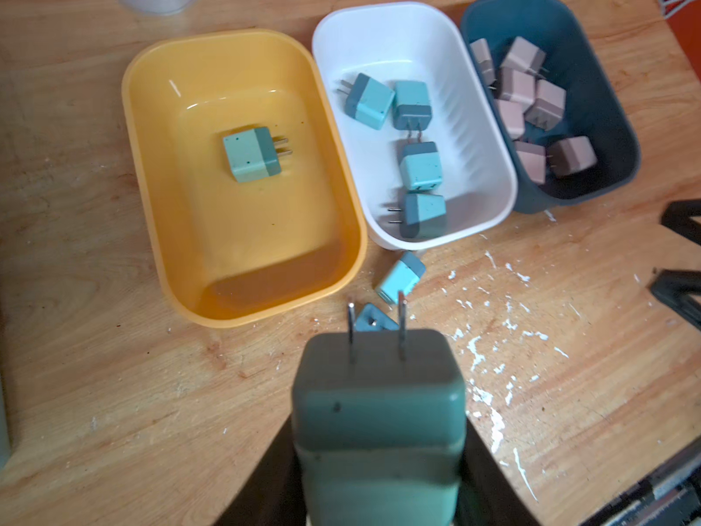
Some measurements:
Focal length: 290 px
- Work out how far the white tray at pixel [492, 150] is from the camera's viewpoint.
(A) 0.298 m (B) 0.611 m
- A
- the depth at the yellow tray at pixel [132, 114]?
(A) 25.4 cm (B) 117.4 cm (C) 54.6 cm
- A
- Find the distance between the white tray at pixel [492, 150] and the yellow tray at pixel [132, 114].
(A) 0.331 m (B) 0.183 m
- A
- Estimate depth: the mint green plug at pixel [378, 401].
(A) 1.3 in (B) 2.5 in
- B
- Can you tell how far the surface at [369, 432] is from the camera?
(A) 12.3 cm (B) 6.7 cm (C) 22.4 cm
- B
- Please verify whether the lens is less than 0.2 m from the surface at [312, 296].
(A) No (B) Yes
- A
